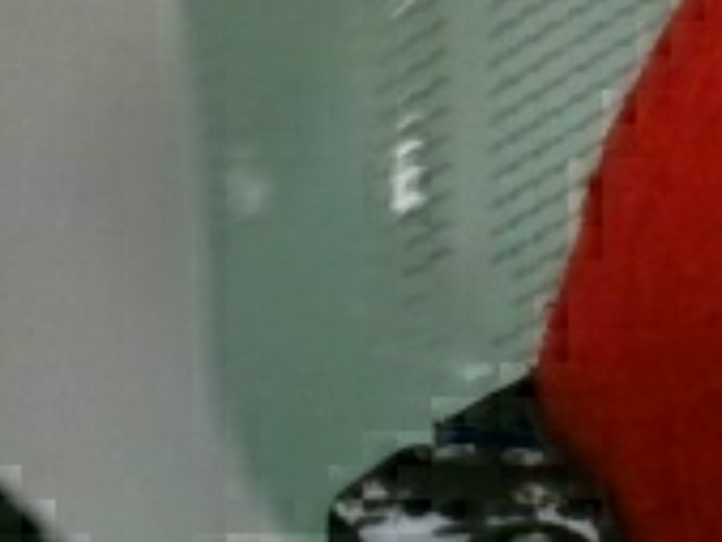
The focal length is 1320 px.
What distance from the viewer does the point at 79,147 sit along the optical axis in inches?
14.49

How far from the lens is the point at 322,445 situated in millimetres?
361

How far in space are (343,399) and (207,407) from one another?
0.04 metres

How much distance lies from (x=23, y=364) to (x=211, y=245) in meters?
0.06

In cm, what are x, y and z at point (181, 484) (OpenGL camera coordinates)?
(-4.7, -5.6, -36.5)

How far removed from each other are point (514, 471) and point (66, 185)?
0.26 meters

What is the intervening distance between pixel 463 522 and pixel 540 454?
0.061ft

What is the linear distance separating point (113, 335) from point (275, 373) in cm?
4.4

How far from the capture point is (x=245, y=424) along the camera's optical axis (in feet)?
1.19

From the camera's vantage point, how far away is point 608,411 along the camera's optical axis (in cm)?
13.3

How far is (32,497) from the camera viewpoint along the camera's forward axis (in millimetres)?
368

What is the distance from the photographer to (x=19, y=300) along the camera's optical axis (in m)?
0.37

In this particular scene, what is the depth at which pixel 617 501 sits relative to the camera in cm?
12.2

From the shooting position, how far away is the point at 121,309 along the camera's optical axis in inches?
14.42

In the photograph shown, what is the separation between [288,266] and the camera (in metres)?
0.36

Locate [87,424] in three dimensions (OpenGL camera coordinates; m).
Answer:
(-0.072, -0.040, -0.367)

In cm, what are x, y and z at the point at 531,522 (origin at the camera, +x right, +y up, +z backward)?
(1.4, -2.1, -11.2)
